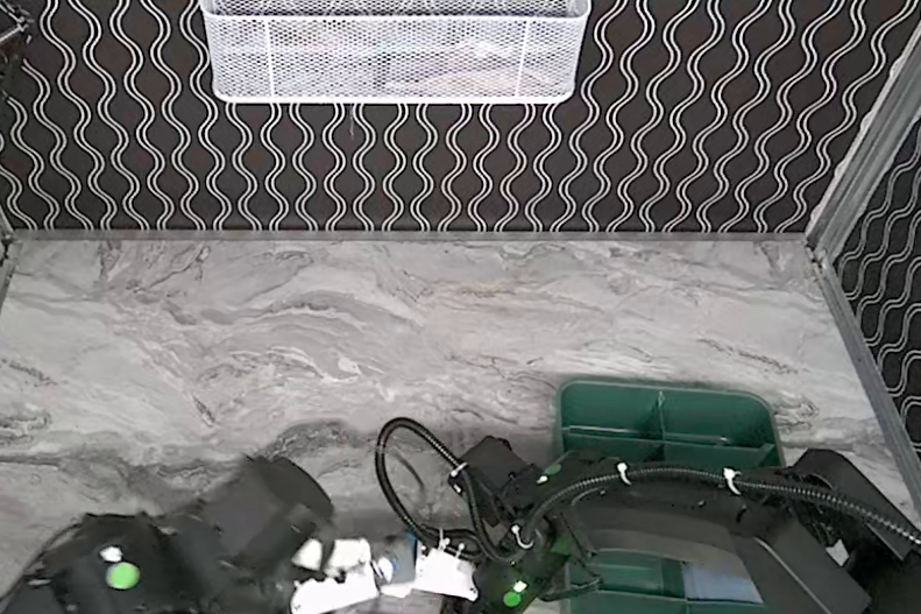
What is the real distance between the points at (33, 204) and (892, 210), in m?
1.158
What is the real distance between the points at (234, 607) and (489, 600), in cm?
31.3
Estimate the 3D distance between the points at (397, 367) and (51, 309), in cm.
46.3
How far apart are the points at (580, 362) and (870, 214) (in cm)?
46.3
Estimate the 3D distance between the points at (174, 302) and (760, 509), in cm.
81.3
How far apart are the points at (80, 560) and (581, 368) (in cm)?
74.7
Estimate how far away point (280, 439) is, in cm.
102.3
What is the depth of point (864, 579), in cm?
49.6
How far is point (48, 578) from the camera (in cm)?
48.6
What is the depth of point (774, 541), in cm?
49.5
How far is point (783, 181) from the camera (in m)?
1.198
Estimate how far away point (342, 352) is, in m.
1.104
